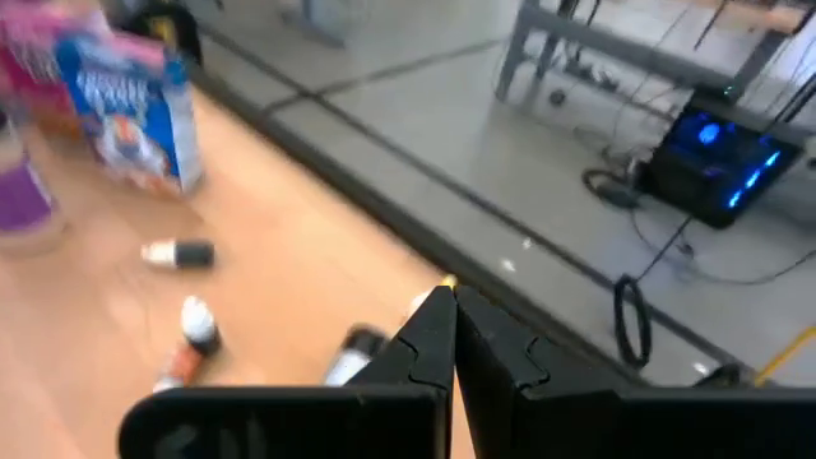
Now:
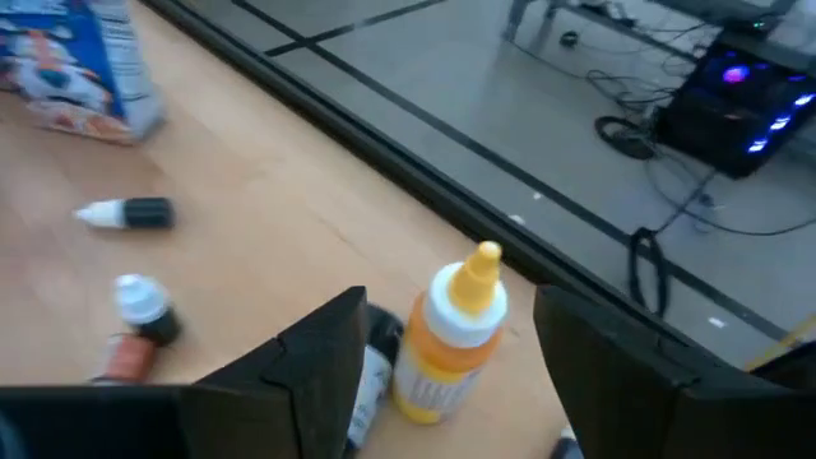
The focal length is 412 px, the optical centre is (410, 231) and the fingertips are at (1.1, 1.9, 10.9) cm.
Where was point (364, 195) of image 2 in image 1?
[366, 243]
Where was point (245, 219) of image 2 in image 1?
[270, 262]
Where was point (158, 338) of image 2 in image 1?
[204, 351]
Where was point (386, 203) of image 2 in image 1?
[385, 250]
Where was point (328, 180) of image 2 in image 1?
[337, 230]
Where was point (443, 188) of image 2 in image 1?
[432, 235]
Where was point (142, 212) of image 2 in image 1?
[191, 254]
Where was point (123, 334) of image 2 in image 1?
[182, 346]
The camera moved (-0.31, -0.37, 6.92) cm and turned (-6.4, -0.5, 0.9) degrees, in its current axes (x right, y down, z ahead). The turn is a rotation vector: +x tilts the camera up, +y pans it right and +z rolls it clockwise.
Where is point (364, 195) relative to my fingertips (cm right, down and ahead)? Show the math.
Match in image 1: (366, 243)
Lens distortion: small
Corrected for the turn = (366, 243) rotated by (6.4, 0.5, -0.9) degrees = (369, 198)
Parallax in x = 369 - 364 = 5 px, too small to triangulate
Estimated depth ≈ 30.2 cm
Right of the camera = (x - centre x) · depth / focal length = (364 - 410) · 30.2 / 412 = -3.4 cm
Down from the camera = (y - centre y) · depth / focal length = (195 - 231) · 30.2 / 412 = -2.6 cm
Offset = (right, down, depth) - fingertips = (-3.4, -2.6, 30.2) - (1.1, 1.9, 10.9) = (-4.5, -4.5, 19.3) cm
Would the fingertips close on that exact spot? no
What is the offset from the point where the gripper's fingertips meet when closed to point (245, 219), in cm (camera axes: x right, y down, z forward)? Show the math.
Match in image 1: (270, 262)
Lens distortion: small
Corrected for the turn = (270, 262) rotated by (6.4, 0.5, -0.9) degrees = (274, 218)
Parallax in x = 274 - 245 = 29 px
Pixels from centre = 274 - 410 = -136 px
Depth = (focal length · move right - pixels from centre · move ahead) / parallax = (412 · (-0.31) - (-136) · 6.92) / 29 = (-127.72 - (-941.12)) / 29 = 813.4 / 29 = 28.0 cm
Right of the camera = (x - centre x) · depth / focal length = (245 - 410) · 28.0 / 412 = -11.2 cm
Down from the camera = (y - centre y) · depth / focal length = (219 - 231) · 28.0 / 412 = -0.8 cm
Offset = (right, down, depth) - fingertips = (-11.2, -0.8, 28.0) - (1.1, 1.9, 10.9) = (-12.3, -2.7, 17.1) cm
Would the fingertips close on that exact spot? no
